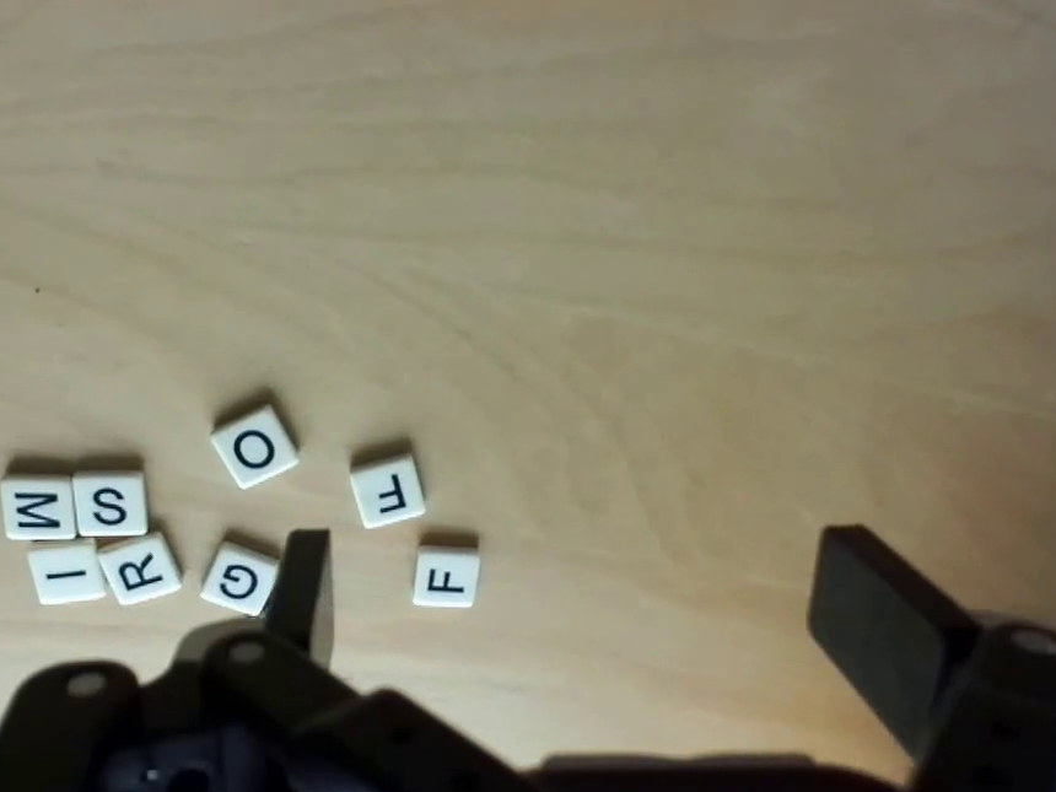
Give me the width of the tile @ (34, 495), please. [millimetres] Probably around 19 mm.
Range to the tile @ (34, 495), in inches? The camera is 9.7 in from the tile @ (34, 495).
